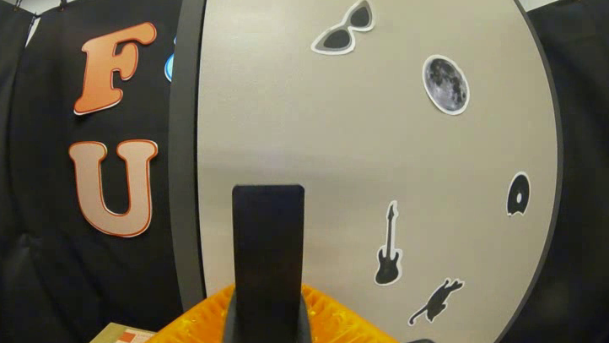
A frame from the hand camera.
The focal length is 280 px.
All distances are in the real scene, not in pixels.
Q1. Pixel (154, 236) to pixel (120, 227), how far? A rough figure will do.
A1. distance from pixel (154, 236) to pixel (120, 227) is roughly 12 centimeters

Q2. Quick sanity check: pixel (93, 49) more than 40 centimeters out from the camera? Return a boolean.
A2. True

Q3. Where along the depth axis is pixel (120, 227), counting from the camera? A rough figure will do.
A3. Judging by eye, pixel (120, 227) is 66 centimeters from the camera.

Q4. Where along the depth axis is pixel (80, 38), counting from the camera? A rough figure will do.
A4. The scene depth at pixel (80, 38) is 60 centimeters.

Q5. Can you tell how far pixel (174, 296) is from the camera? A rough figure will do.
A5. The distance from the camera to pixel (174, 296) is 69 centimeters.

